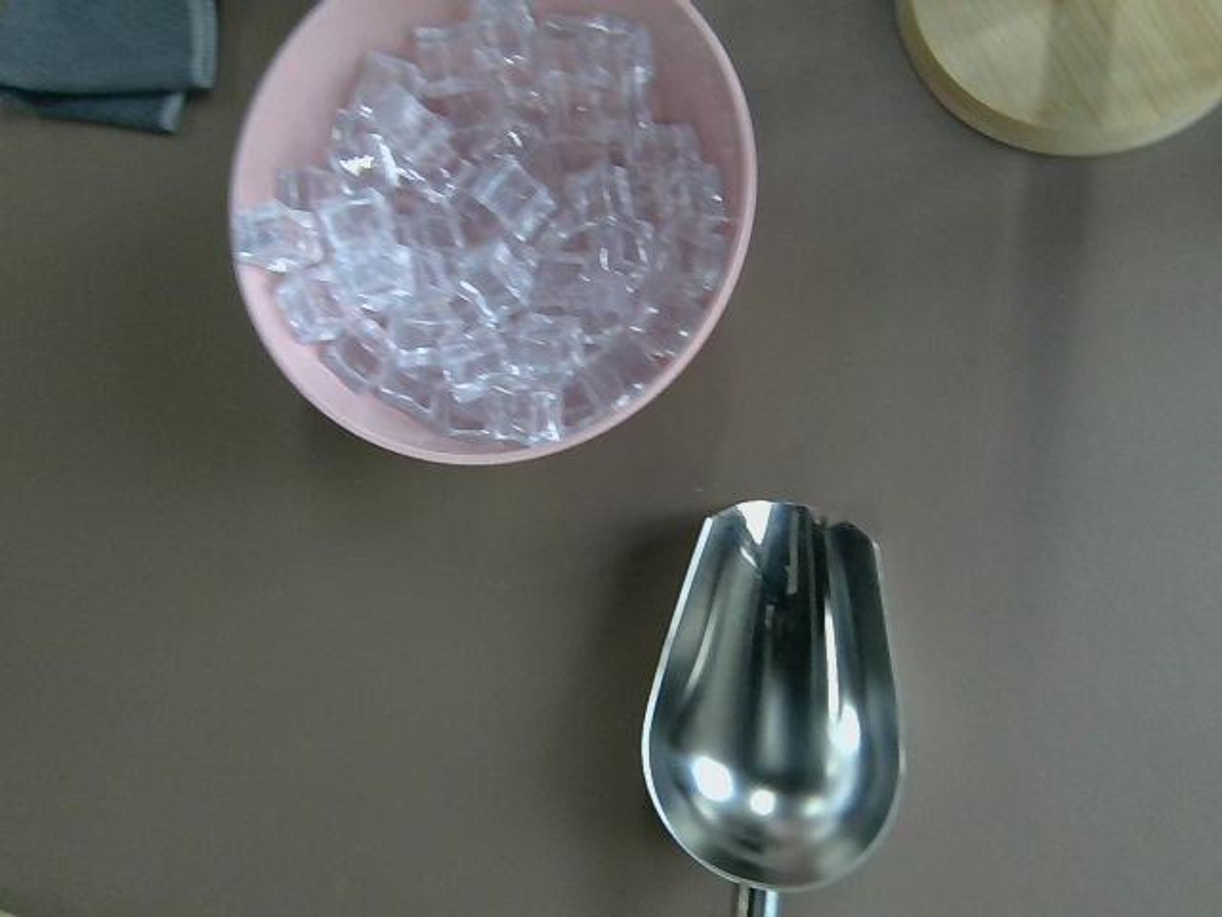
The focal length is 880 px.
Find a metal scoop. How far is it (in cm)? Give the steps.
Pixel: (770, 744)
Opposite edges: (646, 720), (893, 695)
Size in the image = sqrt((893 - 646)**2 + (720 - 695)**2) = 248 px
True size ~ 9.6 cm
Distance from the camera = focal length * true size / size in the image = 880 * 9.6 / 248 = 34.1 cm
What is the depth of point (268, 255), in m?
0.332
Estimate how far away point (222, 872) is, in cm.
41.6
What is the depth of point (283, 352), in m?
0.331
